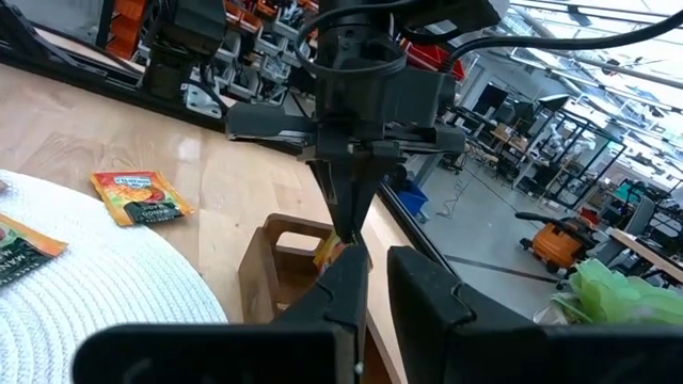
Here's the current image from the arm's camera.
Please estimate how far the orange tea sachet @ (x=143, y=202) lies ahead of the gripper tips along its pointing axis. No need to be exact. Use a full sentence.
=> The approach-axis offset between the TCP and the orange tea sachet @ (x=143, y=202) is 18 centimetres.
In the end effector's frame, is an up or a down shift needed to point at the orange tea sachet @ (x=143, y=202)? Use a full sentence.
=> For pointing at the orange tea sachet @ (x=143, y=202), the required vertical shift in gripper coordinates is down.
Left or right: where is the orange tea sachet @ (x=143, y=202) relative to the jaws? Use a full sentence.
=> The orange tea sachet @ (x=143, y=202) lies to the gripper's left.
